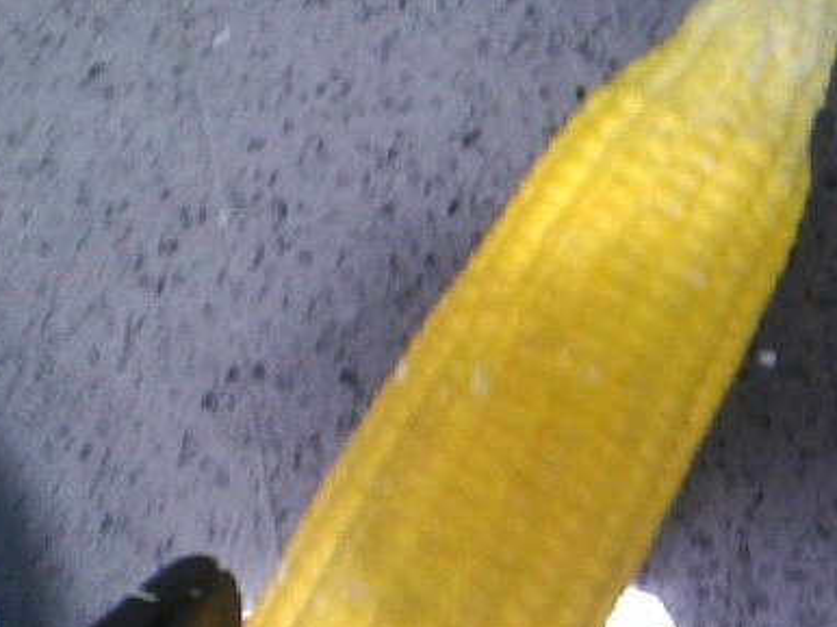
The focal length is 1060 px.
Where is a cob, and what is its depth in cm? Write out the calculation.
Position in the image: (549, 424)
Edges: (411, 348), (679, 486)
Apparent size = √((679 - 411)² + (486 - 348)²) = 301 px
Physical size ≈ 4.6 cm
Depth = focal length · physical size / apparent size = 1060 · 4.6 / 301 = 16.2 cm
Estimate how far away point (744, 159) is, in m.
0.15
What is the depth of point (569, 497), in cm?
15.1
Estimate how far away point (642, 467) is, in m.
0.15
